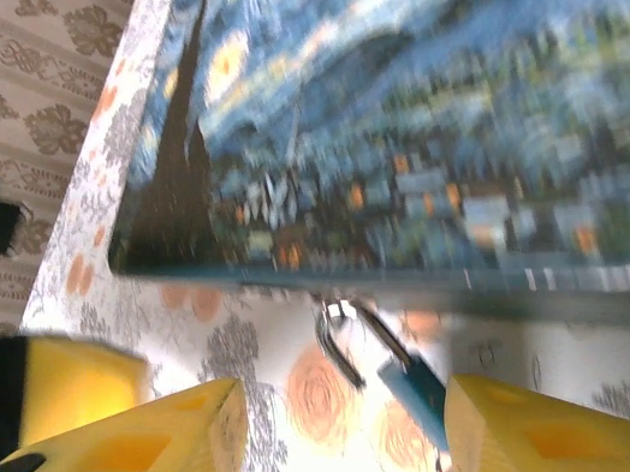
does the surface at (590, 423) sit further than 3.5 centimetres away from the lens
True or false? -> True
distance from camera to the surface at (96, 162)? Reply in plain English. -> The camera is separated from the surface at (96, 162) by 49.8 centimetres.
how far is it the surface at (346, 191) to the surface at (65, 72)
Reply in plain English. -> The Euclidean distance from the surface at (346, 191) to the surface at (65, 72) measures 66.6 centimetres.
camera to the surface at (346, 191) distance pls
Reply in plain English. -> Along the camera's viewing axis, the surface at (346, 191) is 8.1 centimetres out.
